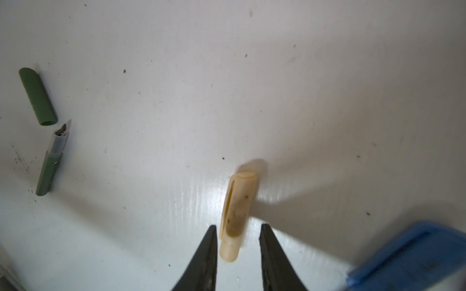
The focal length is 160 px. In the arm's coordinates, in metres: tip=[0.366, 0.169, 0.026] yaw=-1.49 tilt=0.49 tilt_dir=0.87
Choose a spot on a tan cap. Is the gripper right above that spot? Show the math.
Tan cap: pixel (238, 209)
Going straight down, the gripper lands at: (240, 227)
Gap right in the picture ≈ -0.001 m
Gap up in the picture ≈ 0.011 m
Picture right, in the arm's axes = (cos(yaw), sin(yaw)) = (cos(-1.49), sin(-1.49)) = (0.081, -0.997)
Picture up, in the arm's axes = (-sin(yaw), cos(yaw)) = (0.997, 0.081)
Move = gap right · picture right + gap up · picture up = -0.001 · (0.081, -0.997) + 0.011 · (0.997, 0.081) = (0.011, 0.002) m
Goal = tip + move = (0.366, 0.169) + (0.011, 0.002) = (0.377, 0.171) m
Length of the move = √(0.011² + 0.002²) = 0.011 m
Lined up (within 0.02 m)? 0.011 < 0.02, so yes
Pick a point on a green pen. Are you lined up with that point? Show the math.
Green pen: pixel (50, 161)
Going straight down, the gripper lands at: (240, 227)
Gap right in the picture ≈ -0.219 m
Gap up in the picture ≈ 0.020 m
Picture right, in the arm's axes = (cos(yaw), sin(yaw)) = (cos(-1.49), sin(-1.49)) = (0.081, -0.997)
Picture up, in the arm's axes = (-sin(yaw), cos(yaw)) = (0.997, 0.081)
Move = gap right · picture right + gap up · picture up = -0.219 · (0.081, -0.997) + 0.020 · (0.997, 0.081) = (0.002, 0.220) m
Goal = tip + move = (0.366, 0.169) + (0.002, 0.220) = (0.368, 0.389) m
Length of the move = √(0.002² + 0.220²) = 0.220 m
Lined up (within 0.02 m)? 0.220 ≥ 0.02, so no
